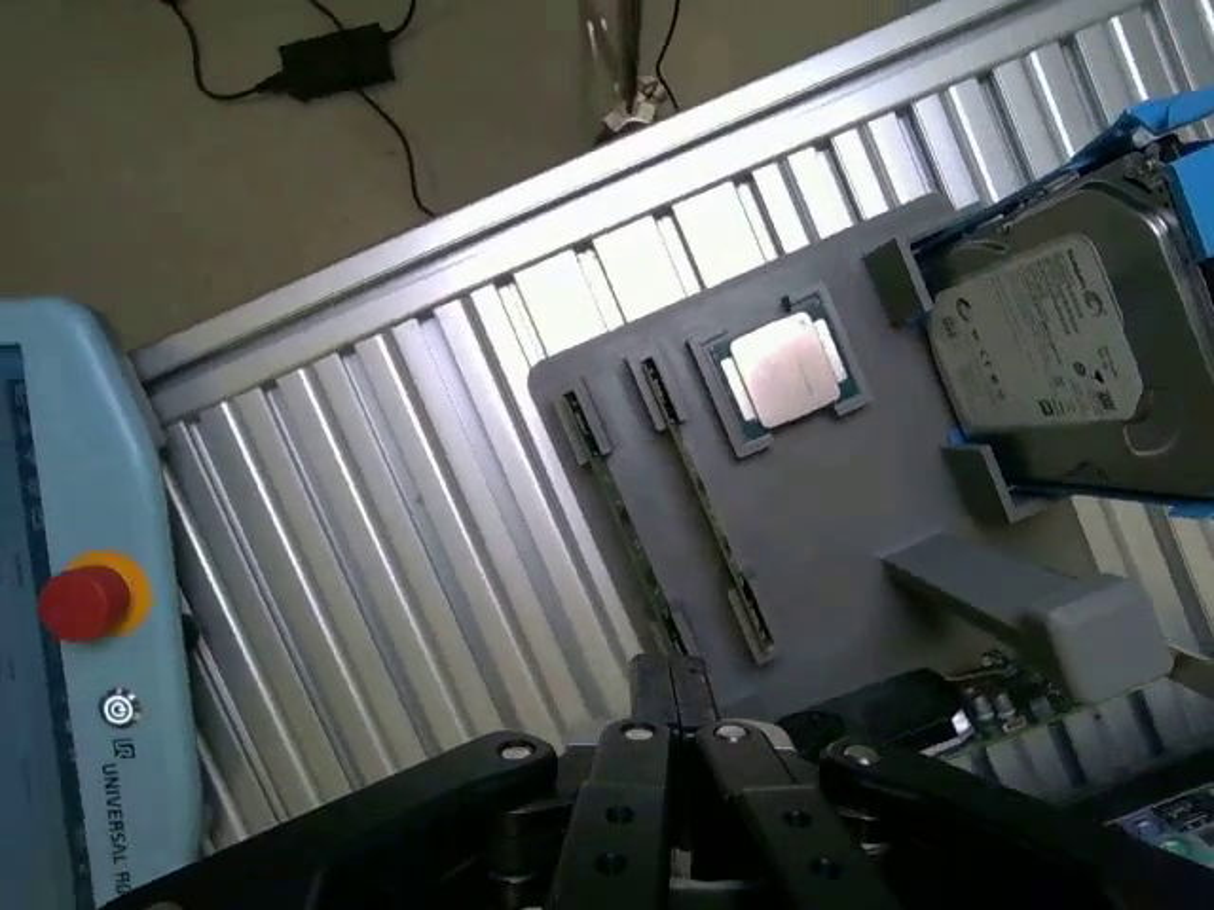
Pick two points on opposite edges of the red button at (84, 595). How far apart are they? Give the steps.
Physical size ≈ 2.8 cm
Edge pixels: (84, 567), (84, 639)
Size in the image = 639 - 567 = 72 px
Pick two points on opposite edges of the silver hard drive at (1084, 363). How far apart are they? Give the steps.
Physical size ≈ 9.9 cm
Edge pixels: (1035, 202), (1123, 490)
Size in the image = sqrt((1123 - 1035)^2 + (490 - 202)^2) = 301 px
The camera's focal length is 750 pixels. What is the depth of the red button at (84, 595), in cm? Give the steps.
Depth = focal length * physical size / size in the image = 750 * 2.8 / 72 = 29.2 cm
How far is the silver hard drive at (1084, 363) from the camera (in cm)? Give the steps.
Depth = focal length * physical size / size in the image = 750 * 9.9 / 301 = 24.7 cm
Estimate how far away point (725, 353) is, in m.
0.325
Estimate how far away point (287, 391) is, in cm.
34.6
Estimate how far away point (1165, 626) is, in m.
0.348
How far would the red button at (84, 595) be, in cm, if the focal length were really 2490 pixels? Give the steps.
Depth = focal length * physical size / size in the image = 2490 * 2.8 / 72 = 96.8 cm
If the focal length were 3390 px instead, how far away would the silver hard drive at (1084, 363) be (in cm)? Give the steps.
Depth = focal length * physical size / size in the image = 3390 * 9.9 / 301 = 111.5 cm
